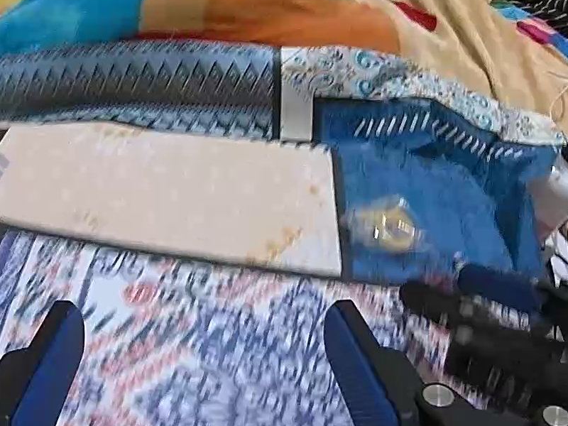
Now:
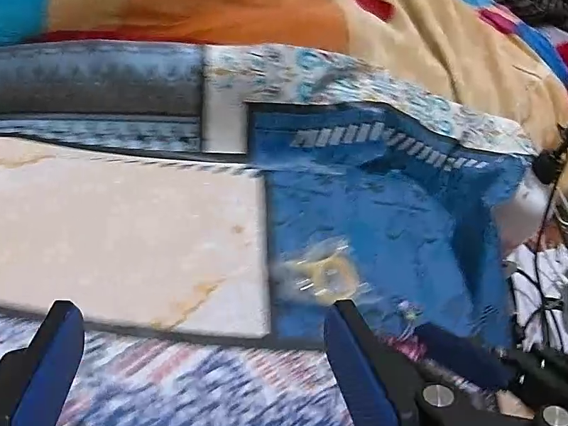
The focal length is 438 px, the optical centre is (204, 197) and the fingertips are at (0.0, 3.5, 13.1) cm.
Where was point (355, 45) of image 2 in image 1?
[405, 51]
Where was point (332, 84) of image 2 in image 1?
[386, 82]
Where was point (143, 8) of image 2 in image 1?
[221, 15]
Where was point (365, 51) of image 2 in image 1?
[413, 55]
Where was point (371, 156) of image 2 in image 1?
[421, 143]
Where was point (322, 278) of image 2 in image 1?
[385, 227]
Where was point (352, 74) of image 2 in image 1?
[403, 73]
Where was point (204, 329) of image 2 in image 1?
[290, 265]
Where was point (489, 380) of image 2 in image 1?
[525, 304]
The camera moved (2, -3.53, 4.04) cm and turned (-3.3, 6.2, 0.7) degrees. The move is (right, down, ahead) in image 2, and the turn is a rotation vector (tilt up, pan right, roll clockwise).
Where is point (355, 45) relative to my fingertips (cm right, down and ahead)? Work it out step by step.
Same point in image 1: (405, 51)
Lens distortion: too large to triangulate
Estimated depth ≈ 30.8 cm
Right of the camera ≈ 11.6 cm
Down from the camera ≈ -11.7 cm
Offset = (right, down, depth) - fingertips = (11.6, -11.7, 30.8) - (0.0, 3.5, 13.1) = (11.6, -15.2, 17.7) cm
Would the fingertips close on that exact spot? no
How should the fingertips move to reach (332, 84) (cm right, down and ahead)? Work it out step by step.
Same point in image 1: (386, 82)
Lens distortion: too large to triangulate
Estimated depth ≈ 29.3 cm
Right of the camera ≈ 9.0 cm
Down from the camera ≈ -8.0 cm
Offset = (right, down, depth) - fingertips = (9.0, -8.0, 29.3) - (0.0, 3.5, 13.1) = (9.0, -11.5, 16.2) cm
Would the fingertips close on that exact spot? no
